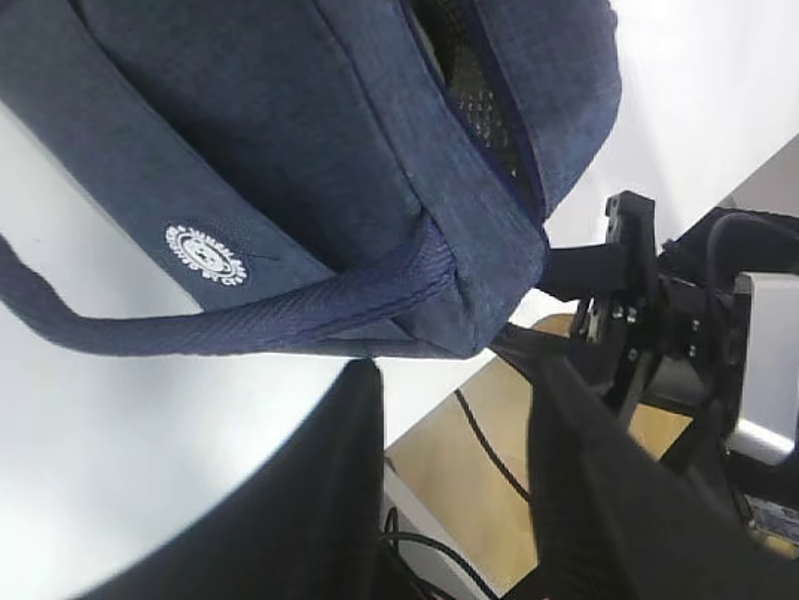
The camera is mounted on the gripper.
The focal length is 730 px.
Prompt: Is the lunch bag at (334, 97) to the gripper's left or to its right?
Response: left

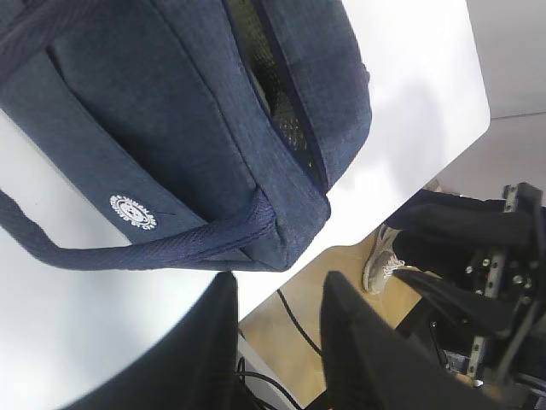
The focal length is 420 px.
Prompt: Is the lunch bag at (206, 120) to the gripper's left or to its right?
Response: left

